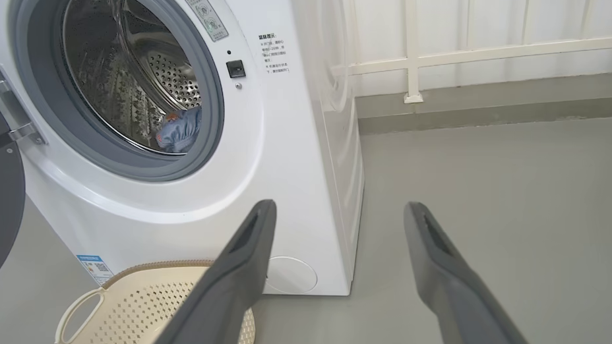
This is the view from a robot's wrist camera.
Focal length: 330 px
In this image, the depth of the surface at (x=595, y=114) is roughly 36.3 inches.
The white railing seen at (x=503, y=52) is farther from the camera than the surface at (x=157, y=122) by 11.5 inches.
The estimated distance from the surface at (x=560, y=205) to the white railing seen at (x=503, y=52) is 21.2 inches.
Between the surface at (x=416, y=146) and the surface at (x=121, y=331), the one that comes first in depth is the surface at (x=121, y=331).
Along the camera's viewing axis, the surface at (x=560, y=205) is 25.9 inches out.
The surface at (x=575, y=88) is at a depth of 37.9 inches.
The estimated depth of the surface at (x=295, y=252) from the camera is 21.0 inches.
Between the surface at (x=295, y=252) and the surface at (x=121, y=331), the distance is 13.5 inches.
